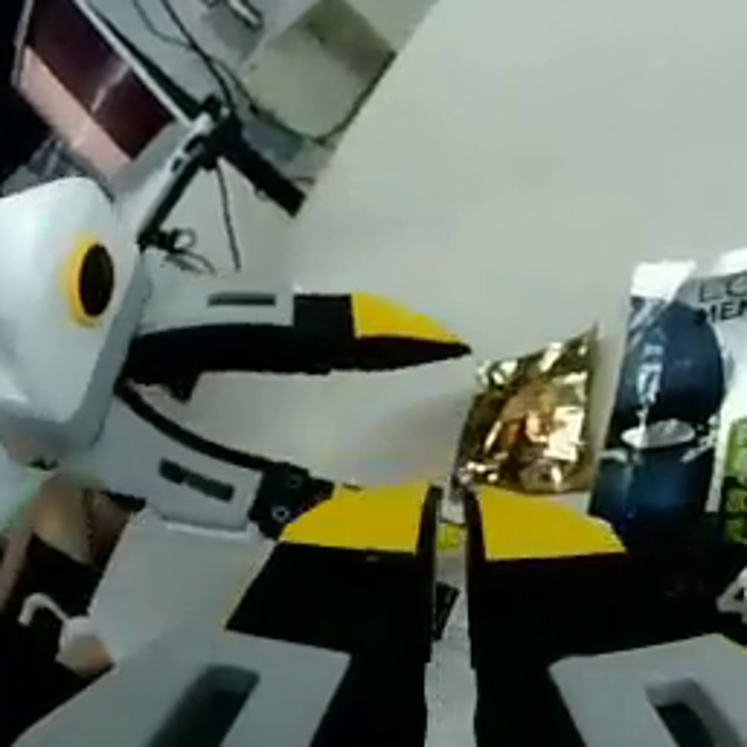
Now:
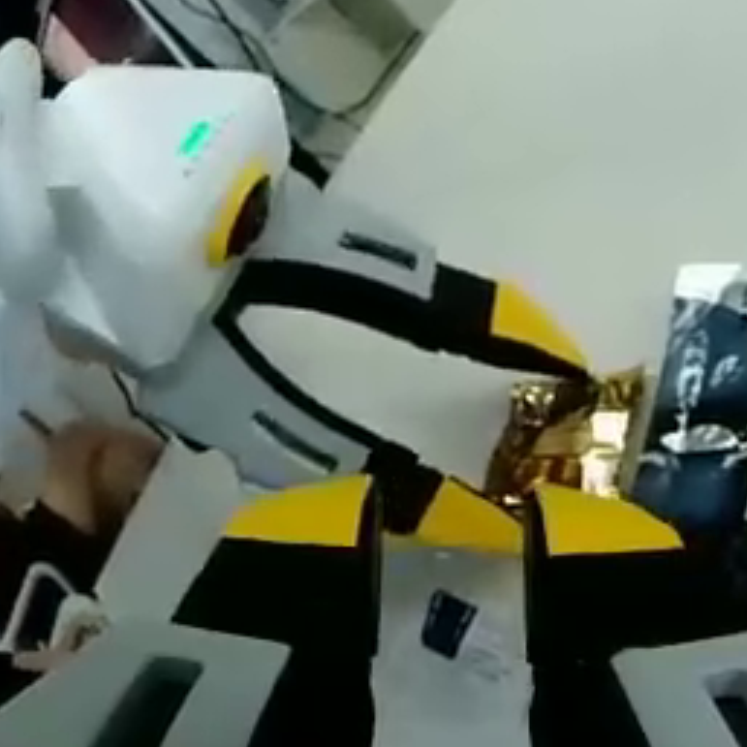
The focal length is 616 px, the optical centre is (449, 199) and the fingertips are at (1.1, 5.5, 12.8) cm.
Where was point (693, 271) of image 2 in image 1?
[649, 270]
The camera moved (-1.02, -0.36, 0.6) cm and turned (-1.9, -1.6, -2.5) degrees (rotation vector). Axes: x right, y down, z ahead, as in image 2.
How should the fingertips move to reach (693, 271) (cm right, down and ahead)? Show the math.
In image 1: (649, 270)
Lens distortion: too large to triangulate
Estimated depth ≈ 20.9 cm
Right of the camera ≈ 8.8 cm
Down from the camera ≈ 2.6 cm
Offset = (right, down, depth) - fingertips = (8.8, 2.6, 20.9) - (1.1, 5.5, 12.8) = (7.7, -2.9, 8.1) cm
Is that point where the fingertips would close? no
